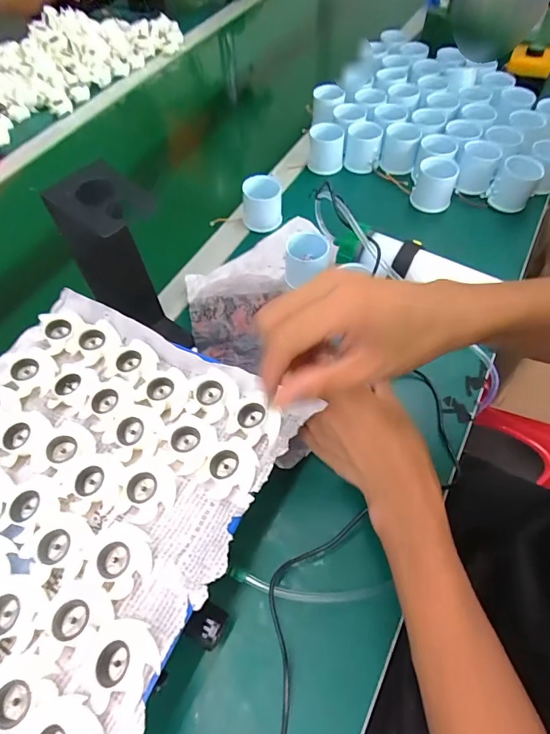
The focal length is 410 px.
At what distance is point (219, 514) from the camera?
11.50 inches

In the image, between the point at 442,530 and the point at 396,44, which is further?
the point at 396,44

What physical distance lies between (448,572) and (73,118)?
0.97m

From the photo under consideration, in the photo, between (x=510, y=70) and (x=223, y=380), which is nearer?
(x=223, y=380)

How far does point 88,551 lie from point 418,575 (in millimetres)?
227

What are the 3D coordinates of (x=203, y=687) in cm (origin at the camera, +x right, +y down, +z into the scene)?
(-5.4, 24.5, 31.7)

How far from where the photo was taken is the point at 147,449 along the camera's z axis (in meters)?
0.32

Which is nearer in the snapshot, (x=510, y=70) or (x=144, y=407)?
(x=144, y=407)

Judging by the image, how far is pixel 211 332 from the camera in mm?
479

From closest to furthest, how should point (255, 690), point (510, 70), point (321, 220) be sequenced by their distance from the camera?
point (255, 690) → point (321, 220) → point (510, 70)

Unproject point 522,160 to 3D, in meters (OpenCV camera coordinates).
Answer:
(0.334, -0.279, 0.560)

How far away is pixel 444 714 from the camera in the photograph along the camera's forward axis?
0.24m

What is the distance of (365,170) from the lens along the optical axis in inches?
25.18

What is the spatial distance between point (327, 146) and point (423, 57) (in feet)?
0.98

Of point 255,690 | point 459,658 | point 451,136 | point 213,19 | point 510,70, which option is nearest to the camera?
point 459,658

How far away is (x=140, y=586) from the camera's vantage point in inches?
10.83

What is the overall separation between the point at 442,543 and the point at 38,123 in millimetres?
959

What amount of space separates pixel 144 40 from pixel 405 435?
1.07 meters

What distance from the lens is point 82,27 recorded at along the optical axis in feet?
3.02

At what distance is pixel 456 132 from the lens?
60.4cm

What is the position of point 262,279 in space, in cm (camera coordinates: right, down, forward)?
(-1.6, -11.0, 52.1)

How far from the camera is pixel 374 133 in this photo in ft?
2.02

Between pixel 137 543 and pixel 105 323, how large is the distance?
0.20 m
